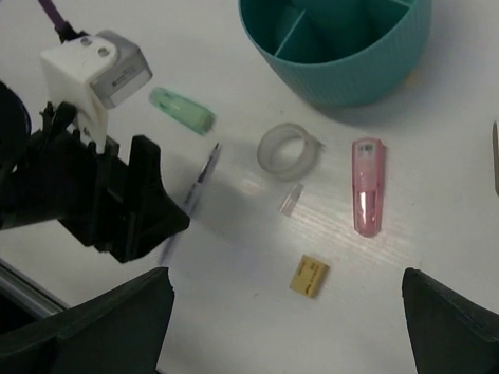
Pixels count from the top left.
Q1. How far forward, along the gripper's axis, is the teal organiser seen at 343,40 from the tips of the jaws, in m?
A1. 0.255

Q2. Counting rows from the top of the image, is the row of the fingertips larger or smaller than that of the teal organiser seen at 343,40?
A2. larger

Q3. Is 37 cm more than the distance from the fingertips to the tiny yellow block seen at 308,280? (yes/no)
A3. yes

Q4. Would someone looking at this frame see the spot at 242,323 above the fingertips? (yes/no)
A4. no

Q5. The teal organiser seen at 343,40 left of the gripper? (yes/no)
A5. no

